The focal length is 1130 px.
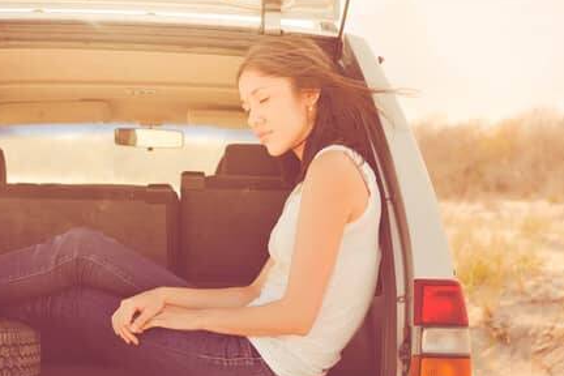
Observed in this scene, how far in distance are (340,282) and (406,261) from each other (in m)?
0.21

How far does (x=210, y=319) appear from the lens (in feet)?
9.55

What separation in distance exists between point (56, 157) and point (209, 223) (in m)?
2.23

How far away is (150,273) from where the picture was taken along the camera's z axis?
10.9 feet

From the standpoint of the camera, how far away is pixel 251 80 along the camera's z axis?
3.07 meters

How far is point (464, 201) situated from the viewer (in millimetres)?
22255

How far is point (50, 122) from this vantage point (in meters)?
5.56

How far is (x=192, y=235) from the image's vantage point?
14.0ft

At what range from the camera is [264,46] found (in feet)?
10.1

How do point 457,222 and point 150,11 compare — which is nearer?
point 150,11

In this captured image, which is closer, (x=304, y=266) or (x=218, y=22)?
(x=304, y=266)

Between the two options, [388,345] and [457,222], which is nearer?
[388,345]

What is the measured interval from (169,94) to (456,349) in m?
2.90

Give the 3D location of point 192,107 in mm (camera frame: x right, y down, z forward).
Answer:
(-429, -385, 5429)

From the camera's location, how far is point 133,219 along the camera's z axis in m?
4.10

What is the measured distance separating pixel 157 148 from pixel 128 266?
5.23 feet

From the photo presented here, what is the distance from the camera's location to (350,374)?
3.39m

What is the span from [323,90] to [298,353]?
0.72 m

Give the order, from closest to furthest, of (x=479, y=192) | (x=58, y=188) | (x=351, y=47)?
(x=351, y=47) → (x=58, y=188) → (x=479, y=192)

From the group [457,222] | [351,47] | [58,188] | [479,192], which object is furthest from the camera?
[479,192]

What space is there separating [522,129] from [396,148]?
2432 cm

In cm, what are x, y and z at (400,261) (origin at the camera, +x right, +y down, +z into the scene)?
(29, 18, 279)

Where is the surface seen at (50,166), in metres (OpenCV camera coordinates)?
(-1.73, -0.16, 8.45)
